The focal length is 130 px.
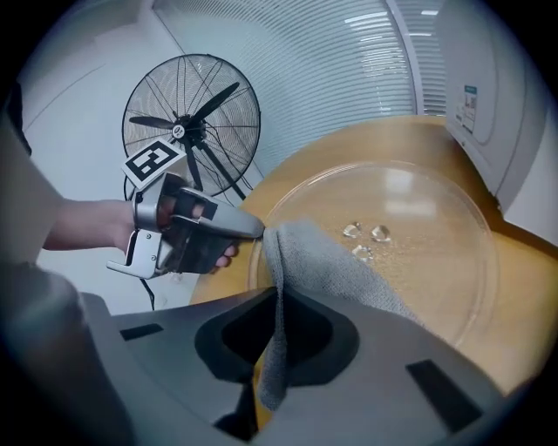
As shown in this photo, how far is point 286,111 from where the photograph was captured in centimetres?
60.4

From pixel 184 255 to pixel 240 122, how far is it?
27.32 inches

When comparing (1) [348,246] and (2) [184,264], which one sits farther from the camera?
(2) [184,264]

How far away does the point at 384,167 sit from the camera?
0.14 m

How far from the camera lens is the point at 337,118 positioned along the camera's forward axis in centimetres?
51.8

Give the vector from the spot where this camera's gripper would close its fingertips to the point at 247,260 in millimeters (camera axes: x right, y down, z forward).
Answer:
(-35, -4, 56)

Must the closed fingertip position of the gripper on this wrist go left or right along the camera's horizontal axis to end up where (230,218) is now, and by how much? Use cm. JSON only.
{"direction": "left", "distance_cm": 4.6}

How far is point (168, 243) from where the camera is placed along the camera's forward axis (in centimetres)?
11.8

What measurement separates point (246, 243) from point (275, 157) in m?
0.88

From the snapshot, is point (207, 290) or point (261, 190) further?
point (261, 190)

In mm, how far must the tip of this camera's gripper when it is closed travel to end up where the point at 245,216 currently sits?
78

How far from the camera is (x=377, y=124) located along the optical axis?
302mm

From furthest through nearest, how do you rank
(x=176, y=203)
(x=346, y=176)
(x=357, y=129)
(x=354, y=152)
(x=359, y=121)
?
1. (x=359, y=121)
2. (x=357, y=129)
3. (x=354, y=152)
4. (x=346, y=176)
5. (x=176, y=203)

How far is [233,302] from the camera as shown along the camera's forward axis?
7.6cm

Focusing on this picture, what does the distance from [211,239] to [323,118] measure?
74.7cm

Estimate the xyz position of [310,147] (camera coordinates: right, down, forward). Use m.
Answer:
(0.091, -0.222, 0.352)

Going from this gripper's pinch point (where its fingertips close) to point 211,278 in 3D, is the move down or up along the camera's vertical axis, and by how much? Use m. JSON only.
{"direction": "down", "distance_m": 0.029}

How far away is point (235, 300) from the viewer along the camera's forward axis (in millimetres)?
80

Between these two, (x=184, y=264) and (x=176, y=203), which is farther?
(x=184, y=264)

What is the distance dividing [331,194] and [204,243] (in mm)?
180

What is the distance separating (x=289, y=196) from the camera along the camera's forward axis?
0.19m

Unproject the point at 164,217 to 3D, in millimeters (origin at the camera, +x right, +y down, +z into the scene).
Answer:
(-123, -6, 114)

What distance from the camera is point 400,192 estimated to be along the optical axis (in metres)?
0.12

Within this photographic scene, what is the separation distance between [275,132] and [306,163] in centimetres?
64.0

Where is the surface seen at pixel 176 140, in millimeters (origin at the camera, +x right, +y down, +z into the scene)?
(-514, -410, 493)

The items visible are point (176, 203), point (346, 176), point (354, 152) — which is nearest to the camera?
point (176, 203)

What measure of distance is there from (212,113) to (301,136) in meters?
0.51
